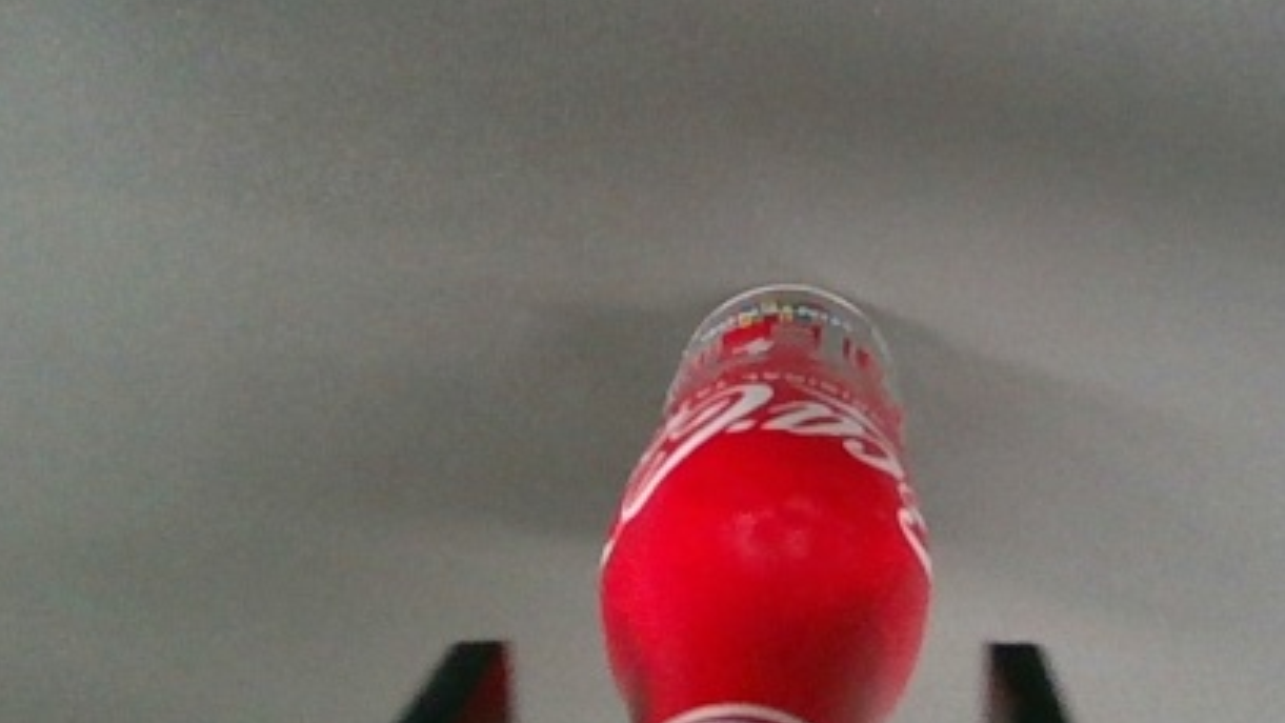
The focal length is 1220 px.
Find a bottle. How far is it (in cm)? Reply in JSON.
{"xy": [765, 610], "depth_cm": 15.8}
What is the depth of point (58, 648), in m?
0.31
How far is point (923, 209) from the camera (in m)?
0.28
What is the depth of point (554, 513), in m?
0.30
